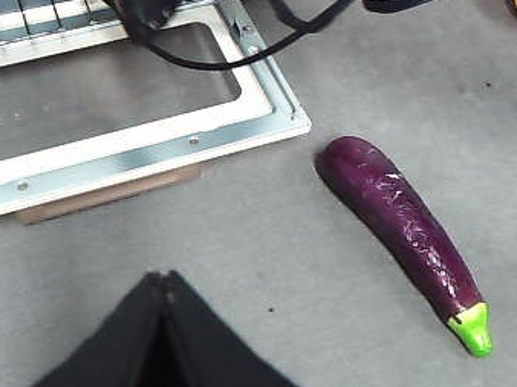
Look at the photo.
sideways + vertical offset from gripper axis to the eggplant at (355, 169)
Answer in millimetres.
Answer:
133 millimetres right, 107 millimetres down
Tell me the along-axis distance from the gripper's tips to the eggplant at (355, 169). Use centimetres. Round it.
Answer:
about 34 centimetres
